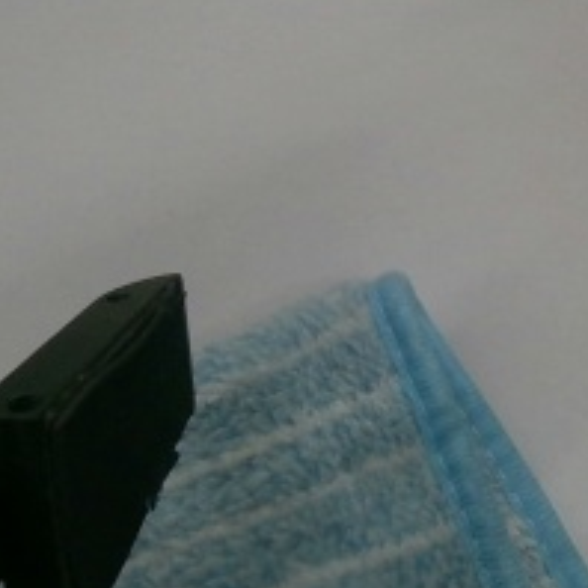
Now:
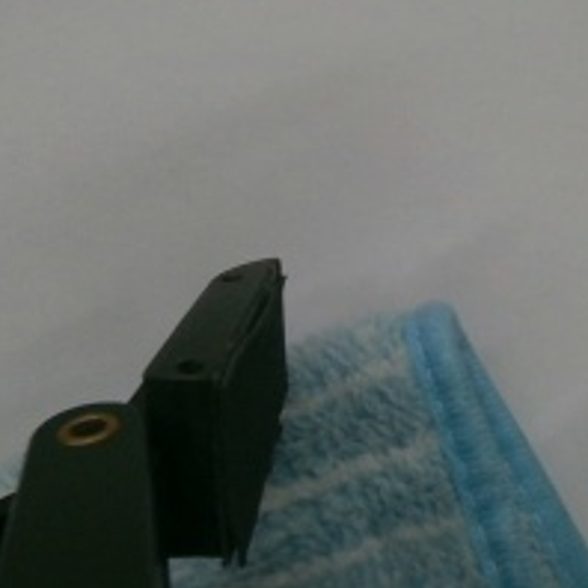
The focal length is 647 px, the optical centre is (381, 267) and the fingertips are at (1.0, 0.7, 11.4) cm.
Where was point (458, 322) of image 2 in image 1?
[414, 291]
